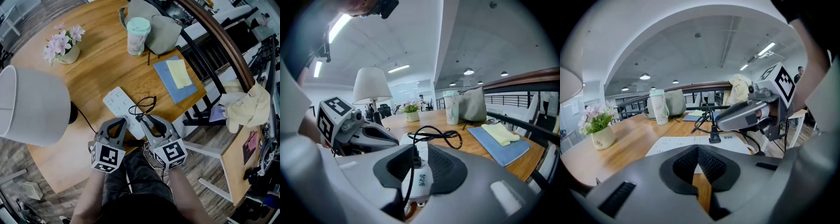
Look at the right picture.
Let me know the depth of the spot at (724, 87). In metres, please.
Roughly 0.535 m from the viewpoint.

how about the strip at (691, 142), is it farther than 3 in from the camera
Yes.

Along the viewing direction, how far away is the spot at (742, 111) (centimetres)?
Maybe 10.8 cm.

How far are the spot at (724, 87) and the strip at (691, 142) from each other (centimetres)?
Approximately 54.1 cm.

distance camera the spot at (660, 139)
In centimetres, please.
About 16.8 cm.

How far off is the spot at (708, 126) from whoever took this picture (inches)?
The spot at (708, 126) sits about 11.2 in away.

